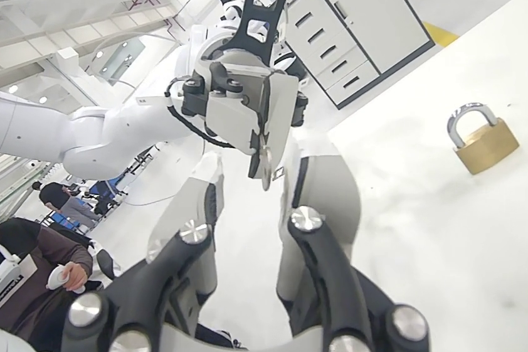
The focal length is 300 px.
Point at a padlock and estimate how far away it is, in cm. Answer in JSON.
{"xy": [485, 147], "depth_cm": 25.9}
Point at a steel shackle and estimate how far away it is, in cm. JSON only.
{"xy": [482, 108], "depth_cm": 25.4}
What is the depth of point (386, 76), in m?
2.246
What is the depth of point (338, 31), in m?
2.167
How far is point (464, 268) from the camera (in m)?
0.218
